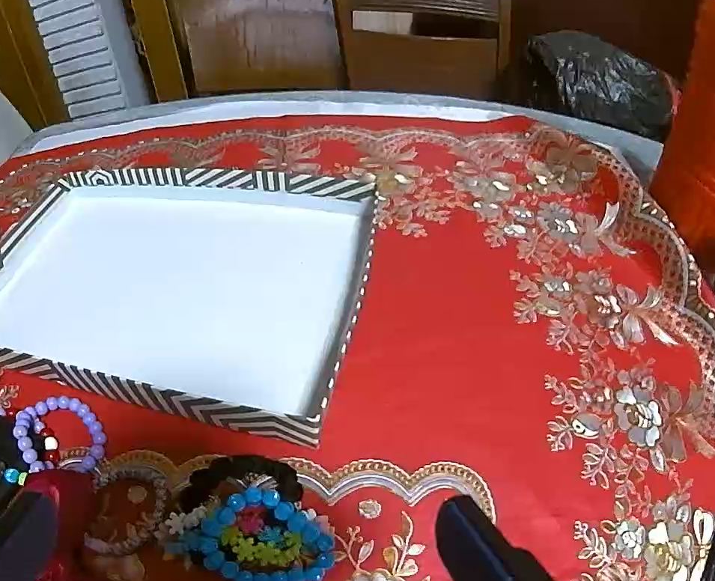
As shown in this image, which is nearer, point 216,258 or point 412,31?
point 216,258

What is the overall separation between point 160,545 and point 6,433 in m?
0.124

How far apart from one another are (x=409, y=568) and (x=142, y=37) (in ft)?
3.950

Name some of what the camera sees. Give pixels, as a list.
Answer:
- blue bead bracelet (264, 543)

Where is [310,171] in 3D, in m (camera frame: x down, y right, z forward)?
(-0.125, -0.045, 0.466)

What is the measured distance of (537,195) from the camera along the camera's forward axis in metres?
0.466

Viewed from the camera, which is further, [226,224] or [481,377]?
[226,224]

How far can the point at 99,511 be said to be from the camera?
0.693 feet

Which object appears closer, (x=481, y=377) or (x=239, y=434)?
(x=239, y=434)

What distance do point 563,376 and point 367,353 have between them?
5.72 inches

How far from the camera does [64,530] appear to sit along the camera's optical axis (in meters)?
0.183

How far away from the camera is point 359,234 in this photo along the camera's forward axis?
1.268ft

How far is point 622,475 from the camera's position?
0.252 metres

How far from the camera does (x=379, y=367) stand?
0.299 m

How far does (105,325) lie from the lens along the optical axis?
30.9 cm

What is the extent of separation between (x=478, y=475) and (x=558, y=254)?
9.30 inches

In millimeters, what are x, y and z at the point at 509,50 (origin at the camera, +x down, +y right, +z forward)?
(-542, 370, 898)

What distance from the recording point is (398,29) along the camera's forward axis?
1.043 metres
